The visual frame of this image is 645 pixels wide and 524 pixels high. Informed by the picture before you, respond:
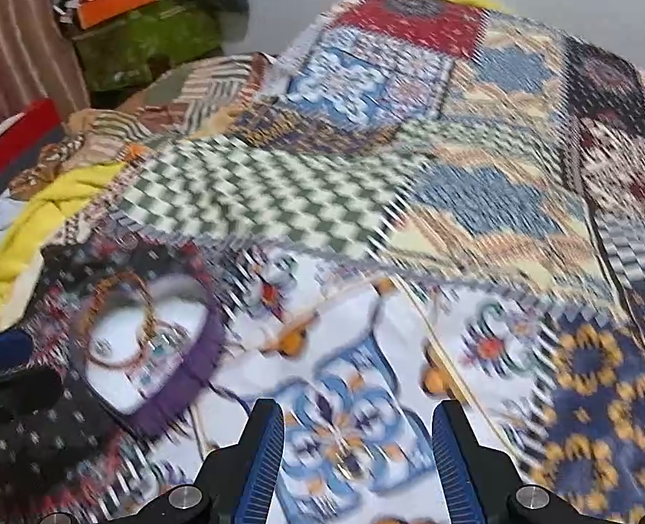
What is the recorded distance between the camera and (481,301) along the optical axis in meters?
0.24

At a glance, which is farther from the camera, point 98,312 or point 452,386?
point 98,312

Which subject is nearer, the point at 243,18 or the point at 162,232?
the point at 162,232

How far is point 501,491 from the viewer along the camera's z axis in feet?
0.24

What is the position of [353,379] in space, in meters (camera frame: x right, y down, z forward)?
(0.017, 0.064, 0.237)

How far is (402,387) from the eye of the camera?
0.23 meters

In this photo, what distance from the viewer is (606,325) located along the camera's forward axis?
216 mm

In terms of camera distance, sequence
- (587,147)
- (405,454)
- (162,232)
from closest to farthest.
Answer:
(405,454), (162,232), (587,147)

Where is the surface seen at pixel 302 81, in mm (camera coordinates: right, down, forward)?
(-30, -251, 585)

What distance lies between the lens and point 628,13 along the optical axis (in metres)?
0.96

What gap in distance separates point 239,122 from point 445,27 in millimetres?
386

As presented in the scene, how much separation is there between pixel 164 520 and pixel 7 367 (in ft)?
0.46

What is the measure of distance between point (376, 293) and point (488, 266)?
2.90 inches

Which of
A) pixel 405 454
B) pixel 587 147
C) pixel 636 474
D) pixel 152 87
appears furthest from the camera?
pixel 152 87

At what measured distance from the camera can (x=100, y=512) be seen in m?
0.19

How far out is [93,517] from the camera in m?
0.19

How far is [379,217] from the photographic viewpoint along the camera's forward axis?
30.3 cm

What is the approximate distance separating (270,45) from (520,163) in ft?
5.05

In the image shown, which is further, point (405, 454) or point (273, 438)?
point (405, 454)

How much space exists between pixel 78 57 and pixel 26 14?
1.048 feet

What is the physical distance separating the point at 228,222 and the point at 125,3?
1.40 meters

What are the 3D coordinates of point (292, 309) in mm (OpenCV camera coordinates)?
(-18, 29, 266)

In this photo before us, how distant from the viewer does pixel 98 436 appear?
23.0 cm
